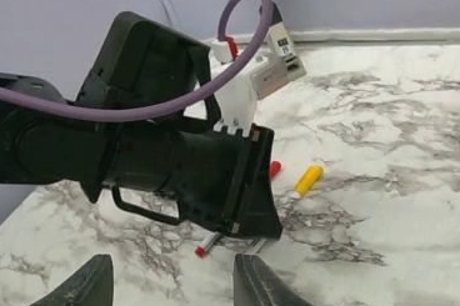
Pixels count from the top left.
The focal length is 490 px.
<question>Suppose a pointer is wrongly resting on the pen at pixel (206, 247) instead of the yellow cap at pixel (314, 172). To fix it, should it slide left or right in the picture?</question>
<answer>Right</answer>
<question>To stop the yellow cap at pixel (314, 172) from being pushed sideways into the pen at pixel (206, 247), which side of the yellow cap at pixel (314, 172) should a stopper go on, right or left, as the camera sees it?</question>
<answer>Left</answer>
